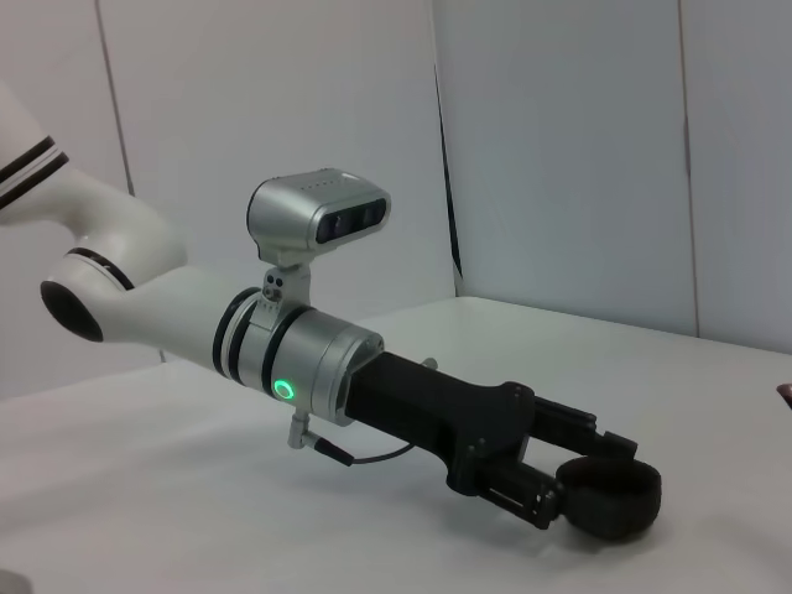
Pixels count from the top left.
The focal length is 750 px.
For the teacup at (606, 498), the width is 5.1 cm.
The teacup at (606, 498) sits 36.4 cm from the camera.
